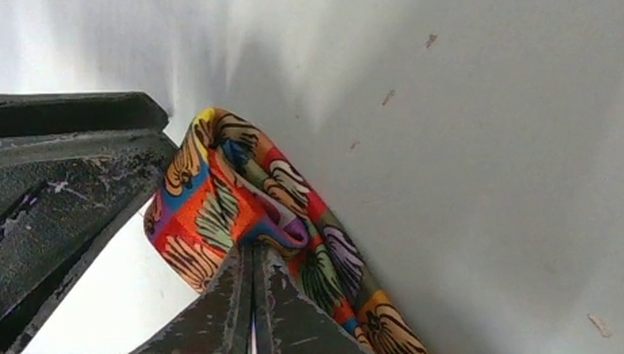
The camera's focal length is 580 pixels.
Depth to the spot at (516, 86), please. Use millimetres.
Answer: It's roughly 104 millimetres from the lens.
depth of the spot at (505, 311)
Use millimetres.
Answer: Its depth is about 115 millimetres.
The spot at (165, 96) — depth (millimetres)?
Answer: Estimated at 176 millimetres.
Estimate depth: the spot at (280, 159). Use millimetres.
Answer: 144 millimetres, roughly.
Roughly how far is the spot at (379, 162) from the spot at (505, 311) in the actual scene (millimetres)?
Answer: Roughly 39 millimetres.
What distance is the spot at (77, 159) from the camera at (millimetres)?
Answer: The spot at (77, 159) sits about 141 millimetres away.
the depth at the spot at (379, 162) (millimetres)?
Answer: 127 millimetres from the camera.
